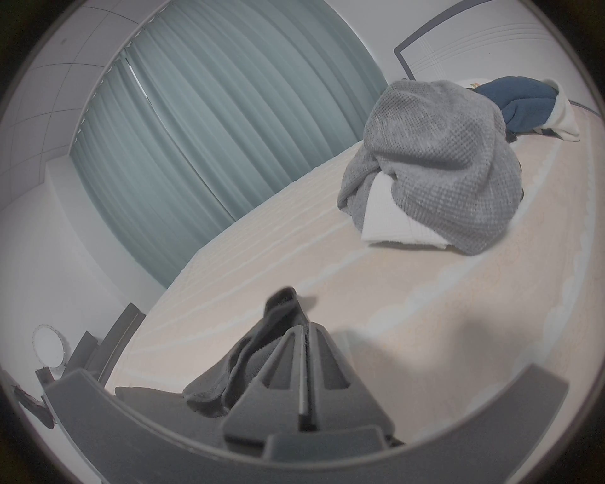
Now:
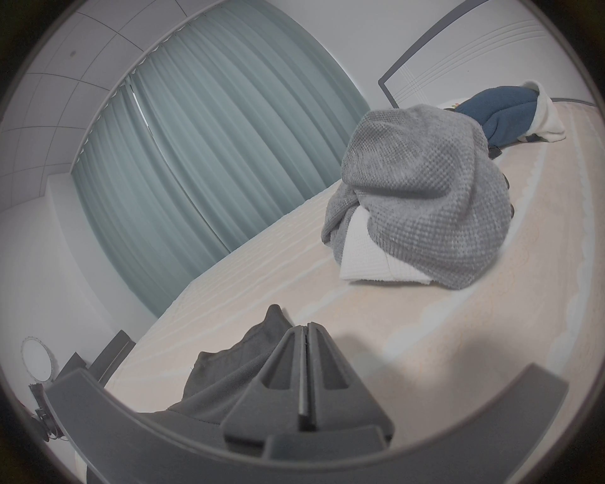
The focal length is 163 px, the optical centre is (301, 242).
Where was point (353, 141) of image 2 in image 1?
[378, 108]
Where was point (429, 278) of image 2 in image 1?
[447, 242]
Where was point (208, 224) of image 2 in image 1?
[214, 193]
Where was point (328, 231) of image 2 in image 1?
[345, 197]
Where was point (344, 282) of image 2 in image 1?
[365, 244]
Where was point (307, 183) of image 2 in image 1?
[315, 150]
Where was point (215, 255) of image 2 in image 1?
[220, 222]
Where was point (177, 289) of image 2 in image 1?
[185, 259]
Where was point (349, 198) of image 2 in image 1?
[369, 165]
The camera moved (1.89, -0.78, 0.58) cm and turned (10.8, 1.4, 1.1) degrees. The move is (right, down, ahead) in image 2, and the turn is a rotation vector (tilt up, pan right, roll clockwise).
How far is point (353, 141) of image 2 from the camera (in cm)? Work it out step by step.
Match in image 1: (378, 108)
Lens distortion: too large to triangulate
Depth ≈ 15.5 cm
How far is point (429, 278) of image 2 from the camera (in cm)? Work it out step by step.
Match in image 1: (447, 242)
Lens distortion: too large to triangulate
Depth ≈ 8.7 cm
